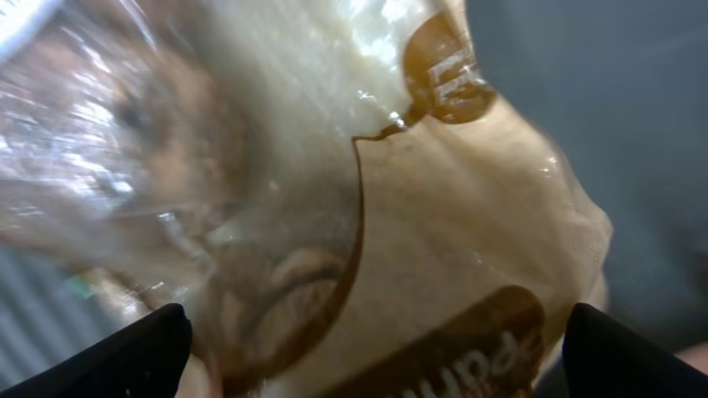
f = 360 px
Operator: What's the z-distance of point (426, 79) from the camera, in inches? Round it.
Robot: 5 inches
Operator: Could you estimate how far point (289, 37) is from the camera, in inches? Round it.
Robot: 5 inches
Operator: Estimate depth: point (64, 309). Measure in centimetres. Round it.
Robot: 14 centimetres
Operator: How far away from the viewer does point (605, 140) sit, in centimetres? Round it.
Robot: 13 centimetres
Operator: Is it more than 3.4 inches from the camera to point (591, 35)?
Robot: yes
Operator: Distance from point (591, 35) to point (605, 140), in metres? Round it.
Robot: 0.04 metres
